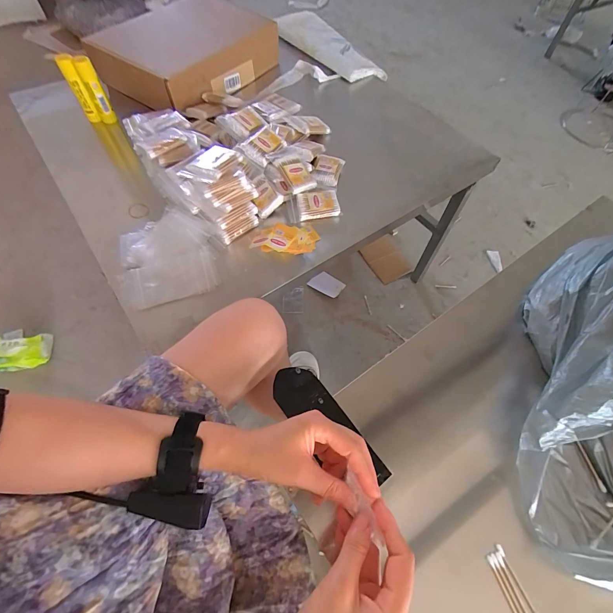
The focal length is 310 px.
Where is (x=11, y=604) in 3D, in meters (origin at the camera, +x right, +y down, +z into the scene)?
(-0.235, 0.240, 0.261)

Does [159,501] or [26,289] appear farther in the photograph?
[26,289]

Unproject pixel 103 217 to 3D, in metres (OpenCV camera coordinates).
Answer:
(-0.349, -0.153, 0.568)

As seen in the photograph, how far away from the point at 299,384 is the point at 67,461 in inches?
9.31

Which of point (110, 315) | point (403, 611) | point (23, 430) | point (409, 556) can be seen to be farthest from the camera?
point (110, 315)

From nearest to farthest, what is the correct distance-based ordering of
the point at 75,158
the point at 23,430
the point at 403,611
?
the point at 403,611 < the point at 23,430 < the point at 75,158

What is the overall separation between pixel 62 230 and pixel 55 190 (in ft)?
0.87

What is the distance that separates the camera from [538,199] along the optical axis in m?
1.37

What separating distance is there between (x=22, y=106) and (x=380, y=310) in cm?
100.4

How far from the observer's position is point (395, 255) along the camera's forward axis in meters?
1.11

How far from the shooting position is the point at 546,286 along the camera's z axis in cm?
44.3

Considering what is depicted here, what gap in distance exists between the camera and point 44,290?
1.07 m

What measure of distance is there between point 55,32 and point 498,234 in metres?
2.47

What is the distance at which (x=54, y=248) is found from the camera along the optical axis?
1158 mm

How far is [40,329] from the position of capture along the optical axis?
1.00 metres

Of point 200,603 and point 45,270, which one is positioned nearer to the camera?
point 200,603

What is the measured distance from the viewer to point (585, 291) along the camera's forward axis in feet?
1.27

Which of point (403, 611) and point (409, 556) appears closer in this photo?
point (403, 611)

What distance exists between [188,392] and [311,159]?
0.48m

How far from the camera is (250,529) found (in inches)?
15.09

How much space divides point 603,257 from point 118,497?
633mm

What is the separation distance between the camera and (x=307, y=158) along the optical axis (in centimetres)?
60.8

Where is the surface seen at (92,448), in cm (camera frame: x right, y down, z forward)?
(-18.2, 12.2, 27.7)
